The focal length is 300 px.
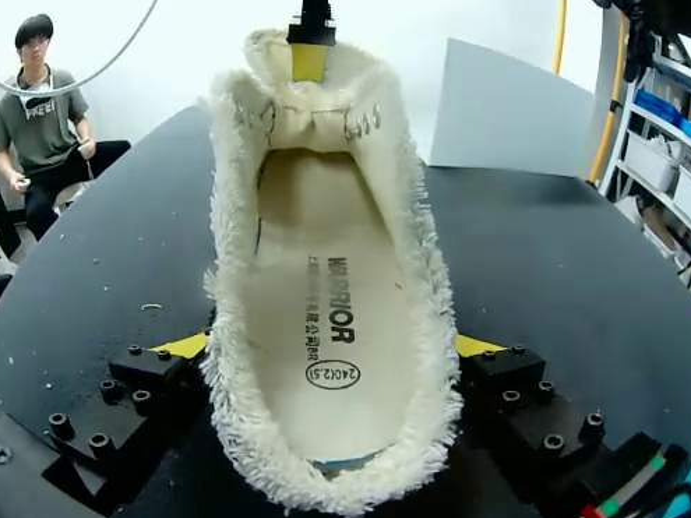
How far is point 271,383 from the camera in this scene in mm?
88

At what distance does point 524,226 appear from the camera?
0.220 meters

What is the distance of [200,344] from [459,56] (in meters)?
0.312

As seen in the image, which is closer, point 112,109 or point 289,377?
point 289,377

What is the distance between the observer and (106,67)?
35.28 inches

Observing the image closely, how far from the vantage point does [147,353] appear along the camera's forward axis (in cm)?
7.2

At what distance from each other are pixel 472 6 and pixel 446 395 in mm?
1694

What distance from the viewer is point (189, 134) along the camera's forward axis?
346 millimetres

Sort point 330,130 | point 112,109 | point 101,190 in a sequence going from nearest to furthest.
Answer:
point 330,130 < point 101,190 < point 112,109

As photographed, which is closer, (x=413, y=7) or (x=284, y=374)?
(x=284, y=374)

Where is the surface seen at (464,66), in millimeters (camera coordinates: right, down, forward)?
(123, -189, 233)

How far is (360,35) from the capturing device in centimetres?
109.9

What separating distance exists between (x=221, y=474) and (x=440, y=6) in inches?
66.35

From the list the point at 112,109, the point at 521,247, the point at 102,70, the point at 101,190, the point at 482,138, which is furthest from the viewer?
the point at 112,109

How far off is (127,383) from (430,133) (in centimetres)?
32.2

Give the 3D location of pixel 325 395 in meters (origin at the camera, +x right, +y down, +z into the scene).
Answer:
(-0.006, 0.044, 0.087)

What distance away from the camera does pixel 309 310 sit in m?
0.115

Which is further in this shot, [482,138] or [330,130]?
[482,138]

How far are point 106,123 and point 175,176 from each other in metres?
1.587

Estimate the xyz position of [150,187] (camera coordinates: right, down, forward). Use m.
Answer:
(-0.180, -0.062, 0.223)

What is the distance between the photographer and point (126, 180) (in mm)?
234

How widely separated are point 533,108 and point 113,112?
70.78 inches

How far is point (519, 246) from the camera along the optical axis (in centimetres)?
19.8
